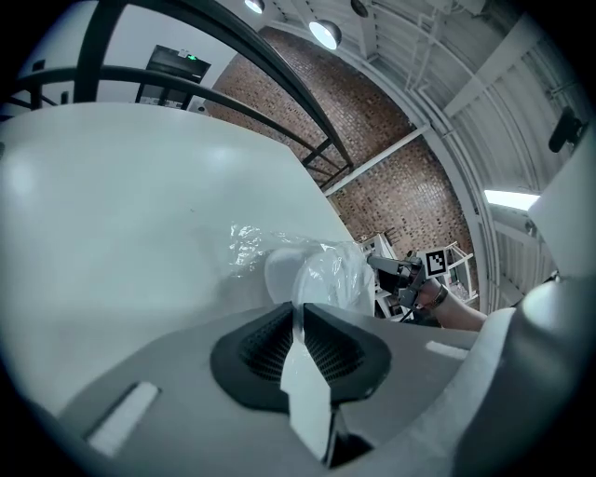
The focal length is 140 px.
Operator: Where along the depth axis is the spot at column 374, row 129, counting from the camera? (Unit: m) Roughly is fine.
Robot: 2.04 m
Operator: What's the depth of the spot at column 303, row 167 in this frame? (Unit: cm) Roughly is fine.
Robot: 49 cm
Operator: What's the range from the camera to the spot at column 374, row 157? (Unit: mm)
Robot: 2114 mm
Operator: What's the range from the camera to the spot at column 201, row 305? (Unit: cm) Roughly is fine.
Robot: 9 cm
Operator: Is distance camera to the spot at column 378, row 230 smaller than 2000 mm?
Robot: no
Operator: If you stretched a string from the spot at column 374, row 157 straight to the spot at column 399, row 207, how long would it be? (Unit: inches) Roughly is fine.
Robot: 39 in
